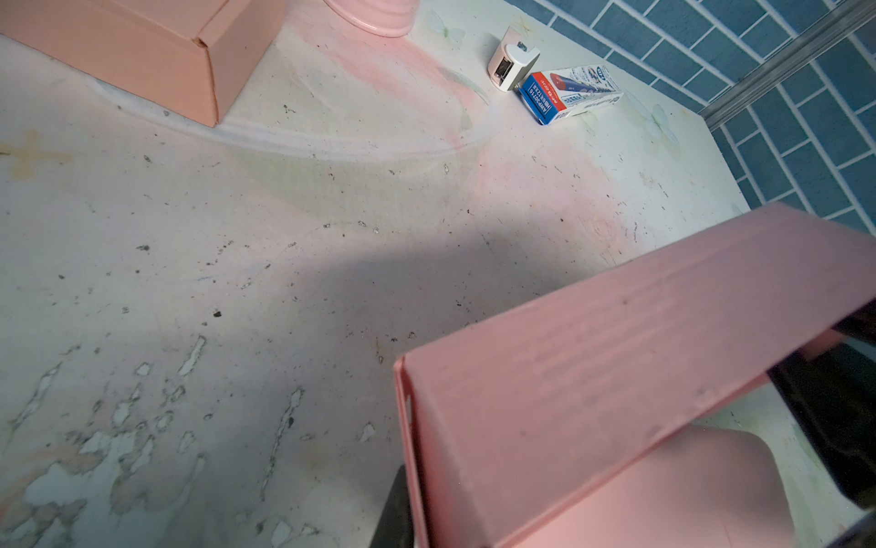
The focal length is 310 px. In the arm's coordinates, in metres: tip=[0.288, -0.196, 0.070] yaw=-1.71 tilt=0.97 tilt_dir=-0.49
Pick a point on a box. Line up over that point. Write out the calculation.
Box: pixel (567, 92)
Where the gripper would land: (363, 467)
Gap right in the picture ≈ 0.197 m
Gap up in the picture ≈ 0.344 m
Picture right, in the arm's axes = (cos(yaw), sin(yaw)) = (cos(-1.71), sin(-1.71)) = (-0.139, -0.990)
Picture up, in the arm's axes = (-sin(yaw), cos(yaw)) = (0.990, -0.139)
Move = gap right × picture right + gap up × picture up = 0.197 × (-0.139, -0.990) + 0.344 × (0.990, -0.139) = (0.313, -0.243) m
Target = tip + move = (0.288, -0.196) + (0.313, -0.243) = (0.601, -0.439) m
Distance to move = √(0.313² + (-0.243)²) = 0.396 m
Lined up before the move (within 0.02 m)? 0.396 ≥ 0.02, so no
